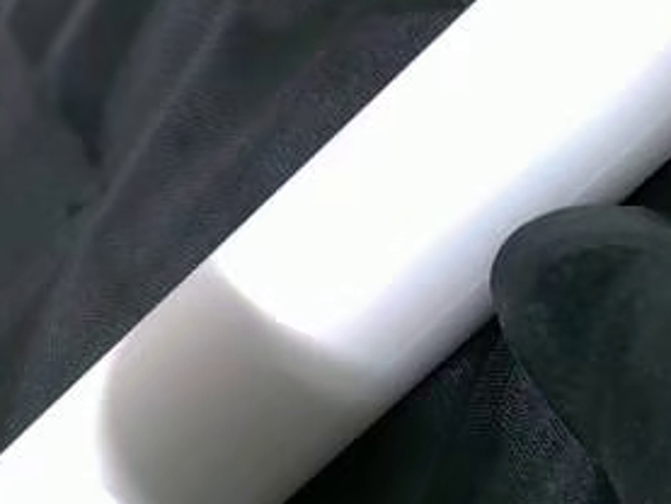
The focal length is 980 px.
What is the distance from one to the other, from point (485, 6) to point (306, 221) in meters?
0.034

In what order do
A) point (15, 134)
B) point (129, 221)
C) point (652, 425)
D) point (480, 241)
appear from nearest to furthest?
point (652, 425), point (480, 241), point (129, 221), point (15, 134)

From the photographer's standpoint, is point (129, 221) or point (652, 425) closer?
point (652, 425)

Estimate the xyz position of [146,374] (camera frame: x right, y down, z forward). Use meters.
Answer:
(-0.024, 0.016, 0.125)

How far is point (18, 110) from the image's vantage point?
10.51 inches

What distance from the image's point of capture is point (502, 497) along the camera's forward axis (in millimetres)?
117

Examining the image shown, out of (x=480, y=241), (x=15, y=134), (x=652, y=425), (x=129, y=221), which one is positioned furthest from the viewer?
(x=15, y=134)

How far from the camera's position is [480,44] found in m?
0.118

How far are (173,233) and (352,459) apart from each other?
70mm

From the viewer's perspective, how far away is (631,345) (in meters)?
0.088

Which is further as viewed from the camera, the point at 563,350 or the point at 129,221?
the point at 129,221

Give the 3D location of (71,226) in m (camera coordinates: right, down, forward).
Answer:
(-0.059, -0.005, 0.215)

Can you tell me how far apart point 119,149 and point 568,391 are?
141 mm

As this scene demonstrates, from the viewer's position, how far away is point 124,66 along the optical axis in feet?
0.768

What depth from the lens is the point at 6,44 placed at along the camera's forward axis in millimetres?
297

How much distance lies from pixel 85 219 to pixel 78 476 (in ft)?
0.318

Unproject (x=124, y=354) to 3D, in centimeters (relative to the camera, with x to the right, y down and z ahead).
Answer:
(-2.8, 1.4, 12.8)

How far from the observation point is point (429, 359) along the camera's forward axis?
0.400ft

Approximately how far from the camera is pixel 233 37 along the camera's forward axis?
0.673 ft

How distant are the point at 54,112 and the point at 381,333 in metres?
0.160

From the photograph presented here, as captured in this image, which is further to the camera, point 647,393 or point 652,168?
point 652,168

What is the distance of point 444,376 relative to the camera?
12.8 centimetres
